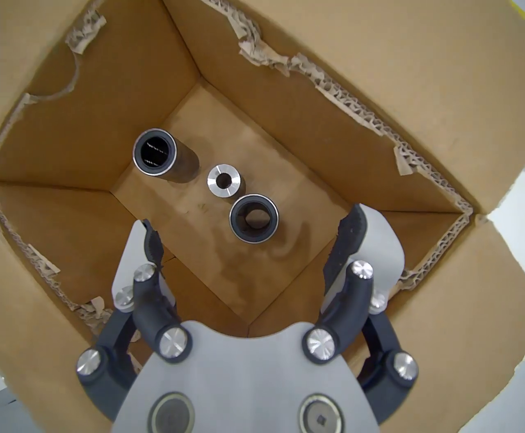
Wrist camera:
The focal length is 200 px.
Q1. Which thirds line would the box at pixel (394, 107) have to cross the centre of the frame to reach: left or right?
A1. left

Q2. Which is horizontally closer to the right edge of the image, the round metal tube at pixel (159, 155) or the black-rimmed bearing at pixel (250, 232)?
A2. the black-rimmed bearing

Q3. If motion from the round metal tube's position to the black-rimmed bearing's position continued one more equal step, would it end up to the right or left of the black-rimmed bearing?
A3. right

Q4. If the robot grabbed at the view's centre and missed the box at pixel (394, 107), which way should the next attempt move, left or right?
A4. right

